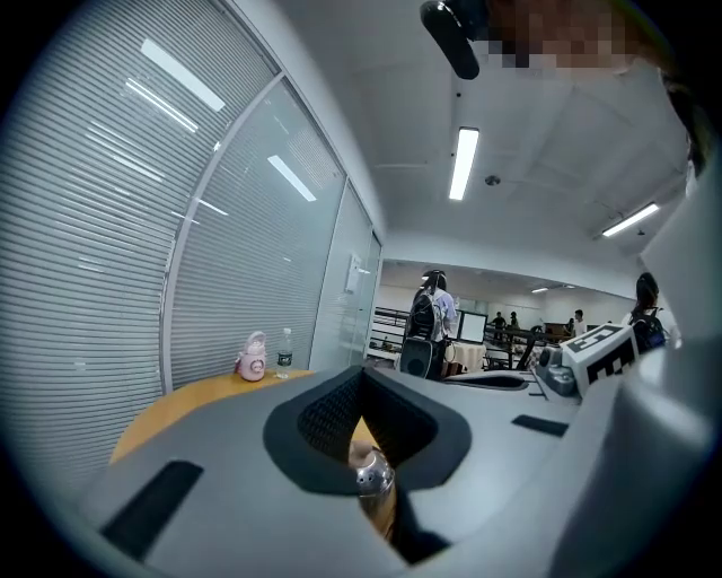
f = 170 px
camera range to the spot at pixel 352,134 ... 1.49 m
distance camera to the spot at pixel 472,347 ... 2.00 m
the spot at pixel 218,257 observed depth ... 0.60 m
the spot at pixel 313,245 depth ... 1.25 m
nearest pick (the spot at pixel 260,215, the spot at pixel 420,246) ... the spot at pixel 260,215
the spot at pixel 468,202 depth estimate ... 3.19 m
